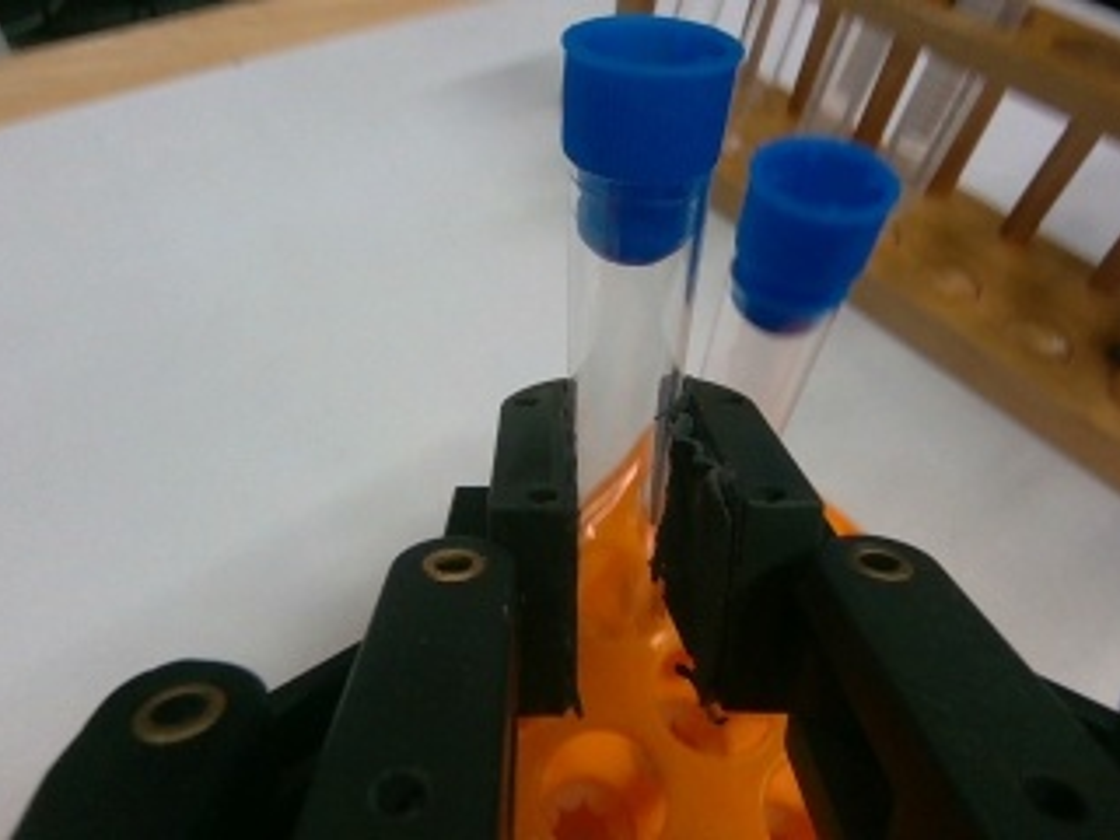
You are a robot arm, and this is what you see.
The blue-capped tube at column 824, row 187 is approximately 13 mm in width.
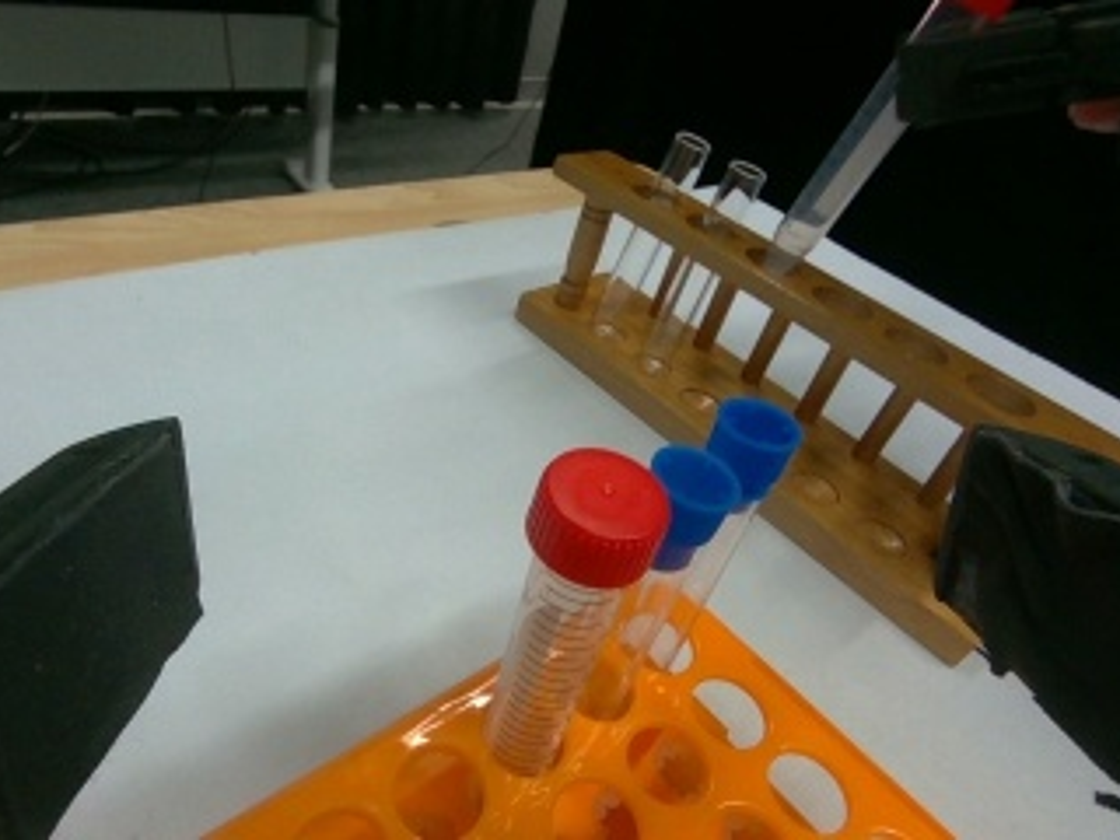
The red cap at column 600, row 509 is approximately 20 mm in width.
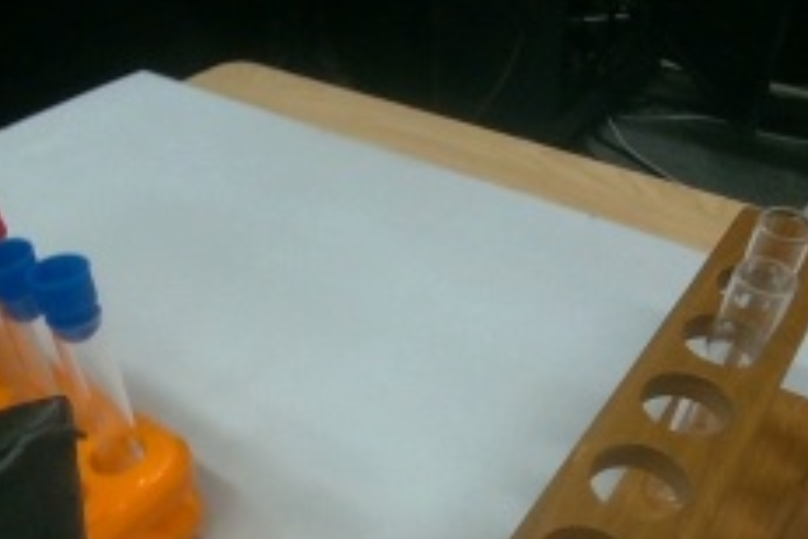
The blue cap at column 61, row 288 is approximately 15 mm in width.
